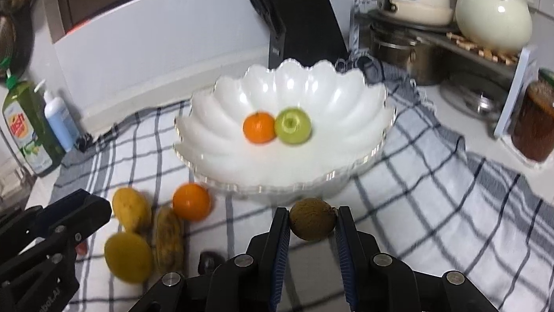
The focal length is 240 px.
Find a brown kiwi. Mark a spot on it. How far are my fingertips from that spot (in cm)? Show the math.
Where the fingertips would meet: pixel (313, 217), depth ≈ 12.9 cm
Brown kiwi: pixel (312, 219), depth ≈ 11.5 cm
Forward = object depth − fingertip depth = 11.5 − 12.9 = -1.4 cm
Right of the fingertips ≈ -0.1 cm
Down from the fingertips ≈ -0.3 cm
Total distance = √(forward² + right² + down²) = √((-1.4)² + (-0.1)² + (-0.3)²) = 1.4 cm
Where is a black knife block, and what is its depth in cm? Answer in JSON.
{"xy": [304, 21], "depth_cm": 41.4}
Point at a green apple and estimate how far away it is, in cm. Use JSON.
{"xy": [293, 125], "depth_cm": 30.9}
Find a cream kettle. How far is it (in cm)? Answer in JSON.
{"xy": [493, 14], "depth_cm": 27.4}
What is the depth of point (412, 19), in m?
0.406
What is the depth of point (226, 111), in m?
0.377
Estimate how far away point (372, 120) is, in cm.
32.5
